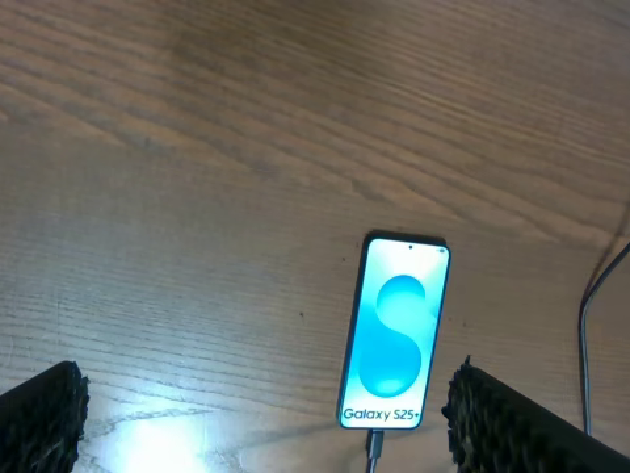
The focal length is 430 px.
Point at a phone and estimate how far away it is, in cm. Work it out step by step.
Position in the image: (403, 271)
Opposite edges: (377, 429), (409, 236)
Apparent size = √((409 − 377)² + (429 − 236)²) = 196 px
Physical size ≈ 16.0 cm
Distance from the camera = focal length × physical size / apparent size = 430 × 16.0 / 196 = 35.1 cm
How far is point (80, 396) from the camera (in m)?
0.096
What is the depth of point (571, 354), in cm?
39.8
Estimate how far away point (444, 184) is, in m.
0.346
